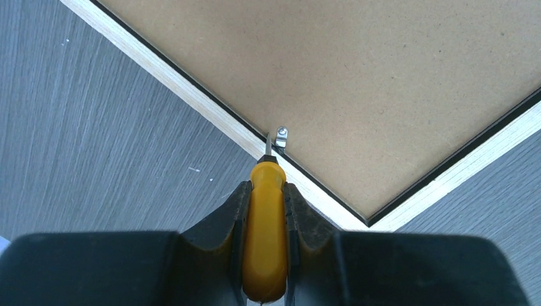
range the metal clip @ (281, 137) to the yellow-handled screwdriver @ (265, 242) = 12.2 cm
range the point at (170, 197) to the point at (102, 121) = 9.2 cm
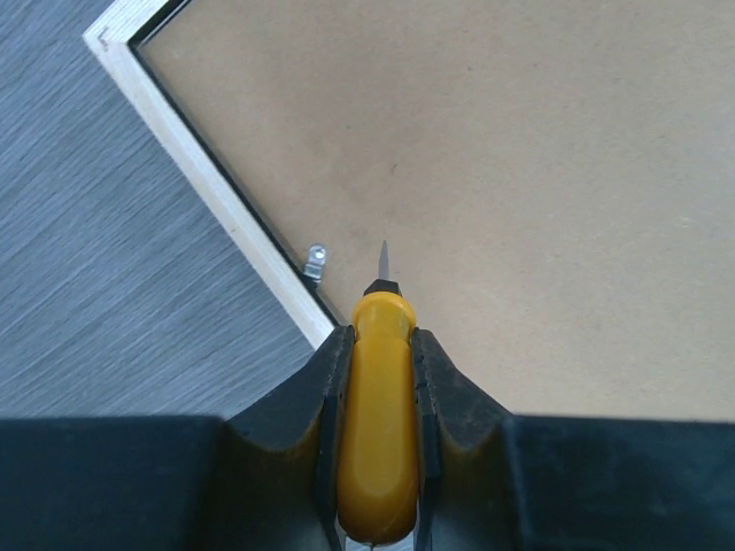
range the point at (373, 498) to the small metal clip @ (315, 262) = 16.0 cm
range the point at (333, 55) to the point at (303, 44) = 1.4 cm
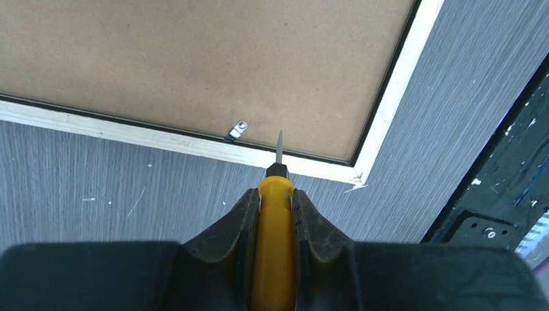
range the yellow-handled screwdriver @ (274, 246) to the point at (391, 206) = 22.3 cm
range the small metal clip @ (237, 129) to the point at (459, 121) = 19.5 cm
